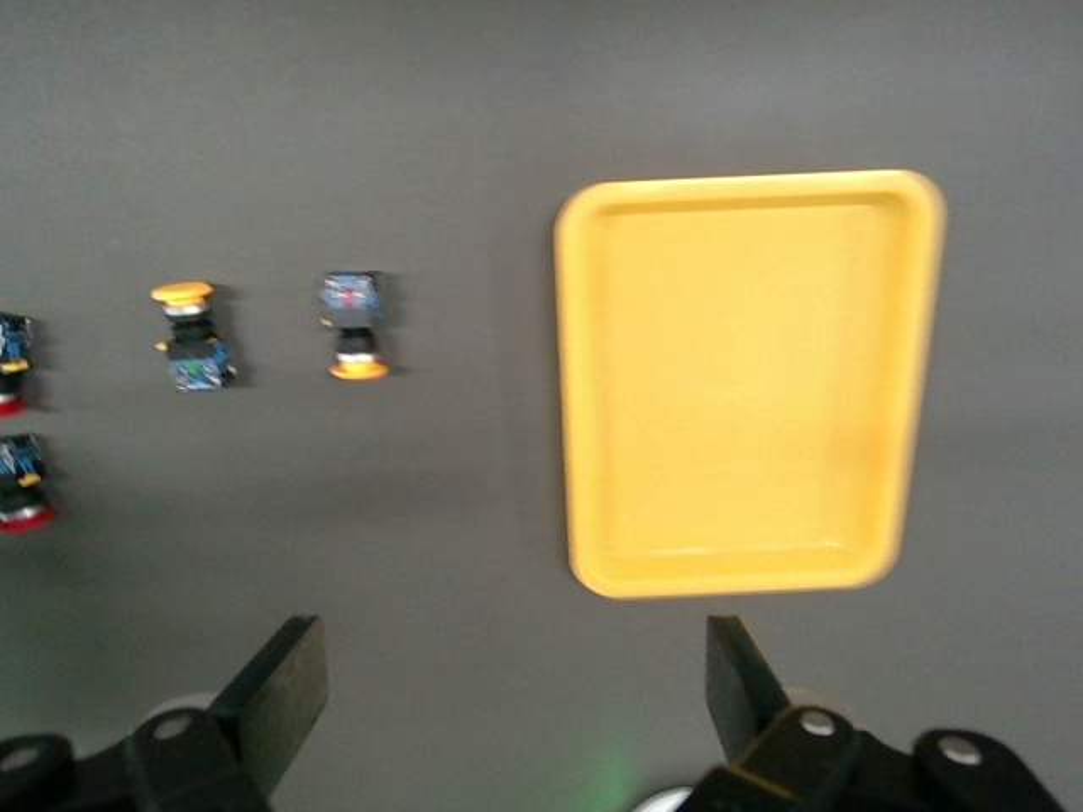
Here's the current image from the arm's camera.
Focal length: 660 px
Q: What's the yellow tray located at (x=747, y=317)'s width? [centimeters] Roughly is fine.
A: It measures about 27 centimeters.
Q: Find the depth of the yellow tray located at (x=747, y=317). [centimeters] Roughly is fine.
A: 50 centimeters, roughly.
